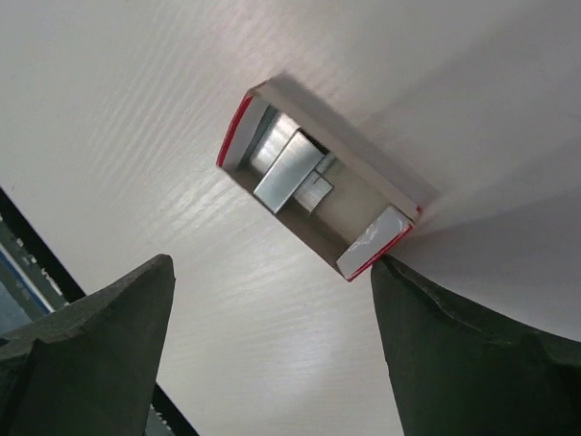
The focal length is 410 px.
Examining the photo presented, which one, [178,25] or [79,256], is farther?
[79,256]

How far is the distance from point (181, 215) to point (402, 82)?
127 mm

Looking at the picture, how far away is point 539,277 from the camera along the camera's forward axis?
12.3 centimetres

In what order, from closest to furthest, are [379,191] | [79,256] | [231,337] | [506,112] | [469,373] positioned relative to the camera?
[469,373] → [506,112] → [379,191] → [231,337] → [79,256]

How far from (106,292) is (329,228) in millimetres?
81

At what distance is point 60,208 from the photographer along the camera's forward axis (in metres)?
0.27

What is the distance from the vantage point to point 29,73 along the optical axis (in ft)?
0.70

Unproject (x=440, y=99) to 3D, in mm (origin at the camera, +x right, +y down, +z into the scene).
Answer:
(41, -32, 113)

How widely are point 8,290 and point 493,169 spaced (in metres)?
0.47

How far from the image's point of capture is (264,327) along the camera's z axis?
0.694 ft

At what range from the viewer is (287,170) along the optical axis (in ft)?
0.47

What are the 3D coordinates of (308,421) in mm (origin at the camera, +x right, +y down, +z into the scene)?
(10, 115, 234)

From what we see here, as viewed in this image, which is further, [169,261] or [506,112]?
[169,261]

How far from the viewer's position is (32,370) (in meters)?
0.06

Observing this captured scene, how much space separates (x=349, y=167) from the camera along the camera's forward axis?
0.14 m

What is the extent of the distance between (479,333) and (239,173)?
10.7cm

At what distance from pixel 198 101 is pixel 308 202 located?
0.192ft

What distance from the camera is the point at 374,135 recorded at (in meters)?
0.13

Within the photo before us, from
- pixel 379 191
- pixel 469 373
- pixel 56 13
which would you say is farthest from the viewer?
pixel 56 13

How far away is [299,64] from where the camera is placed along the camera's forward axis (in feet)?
0.42

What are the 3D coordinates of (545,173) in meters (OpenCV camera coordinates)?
(0.066, -0.012, 0.109)

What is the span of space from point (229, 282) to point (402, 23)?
0.14 m

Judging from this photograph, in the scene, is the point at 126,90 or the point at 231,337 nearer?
the point at 126,90
